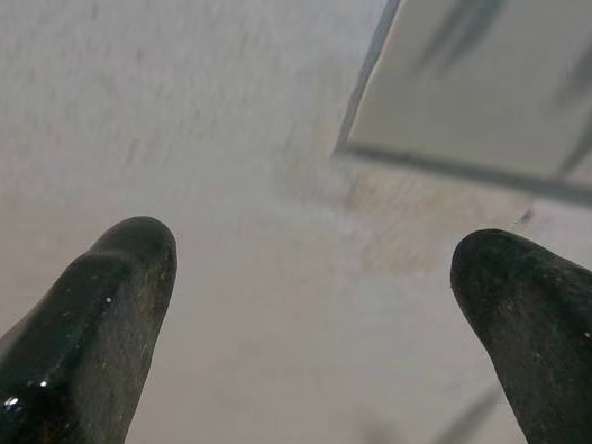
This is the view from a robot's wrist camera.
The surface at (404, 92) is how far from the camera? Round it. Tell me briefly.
Maybe 16 cm.
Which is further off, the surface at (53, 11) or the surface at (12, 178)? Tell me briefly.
The surface at (12, 178) sits farther back.
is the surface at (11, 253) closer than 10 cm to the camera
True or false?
False
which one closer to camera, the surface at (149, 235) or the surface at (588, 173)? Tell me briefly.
Looks like the surface at (149, 235).
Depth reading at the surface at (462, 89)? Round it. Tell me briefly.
Maybe 16 cm.
